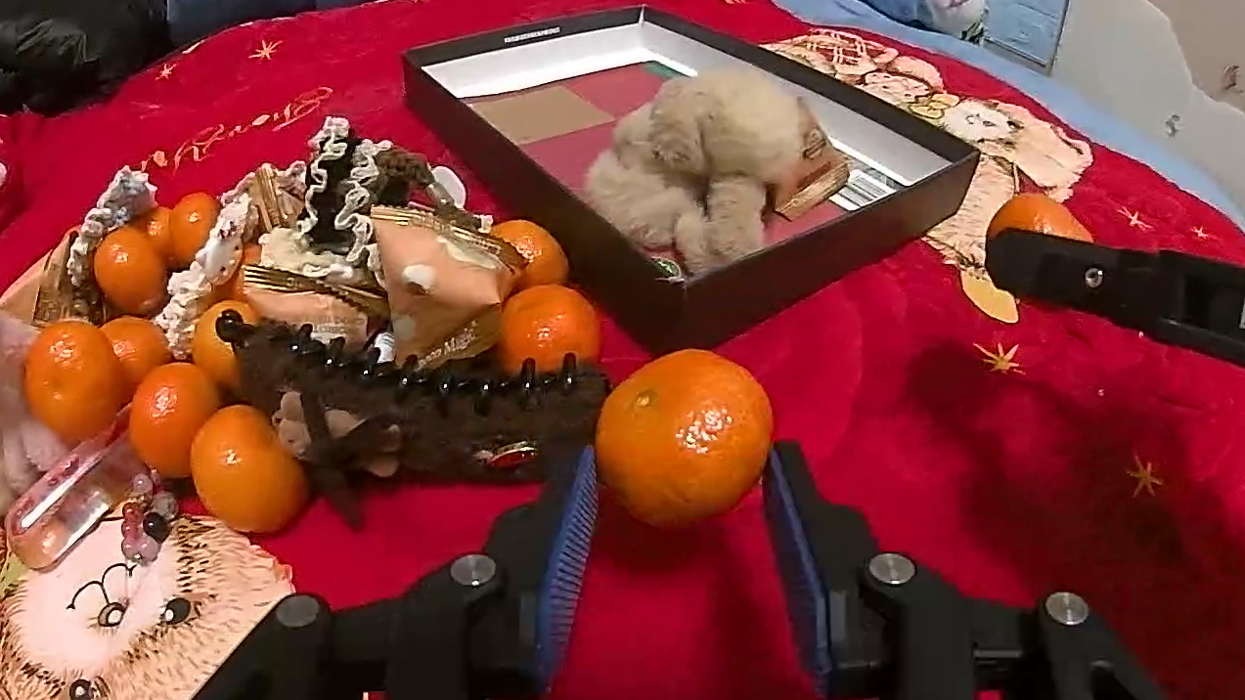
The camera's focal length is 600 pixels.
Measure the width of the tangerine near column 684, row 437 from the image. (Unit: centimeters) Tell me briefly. Around 3.8 centimeters across.
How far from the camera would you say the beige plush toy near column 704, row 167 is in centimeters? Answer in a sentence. It's 23.6 centimeters away.
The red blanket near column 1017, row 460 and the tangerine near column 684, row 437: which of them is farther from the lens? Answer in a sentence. The red blanket sits farther back.
